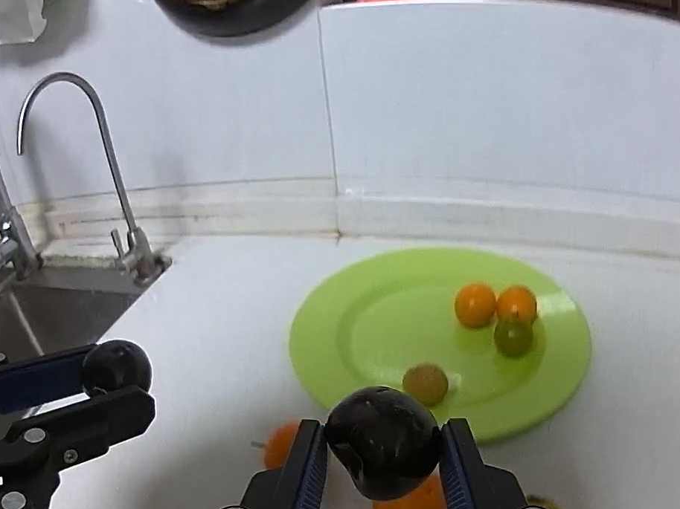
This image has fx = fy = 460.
> Is the dark fruit at pixel (385, 440) narrow enough for gripper fingers that max out at 6.2 cm? True or false?
true
> The green fruit at pixel (514, 336) won't move. To reach it, does the dark fruit at pixel (385, 440) go up or down in the image?
up
> Taking the dark fruit at pixel (385, 440) as reference, does the green fruit at pixel (514, 336) lie to the right or left of it in the picture?
right
